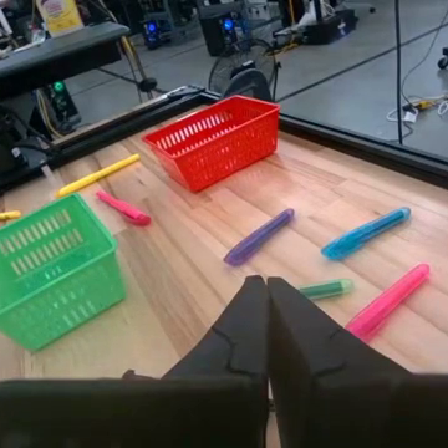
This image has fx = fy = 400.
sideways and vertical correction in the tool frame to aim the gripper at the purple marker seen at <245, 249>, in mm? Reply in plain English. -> Move 6mm to the right and 89mm down.
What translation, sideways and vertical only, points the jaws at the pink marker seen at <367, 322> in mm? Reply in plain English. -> Move 81mm to the right and 94mm down.
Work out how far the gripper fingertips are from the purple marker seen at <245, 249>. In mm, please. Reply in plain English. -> I estimate 250mm.
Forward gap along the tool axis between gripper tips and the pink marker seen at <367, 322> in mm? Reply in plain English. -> 127mm forward.
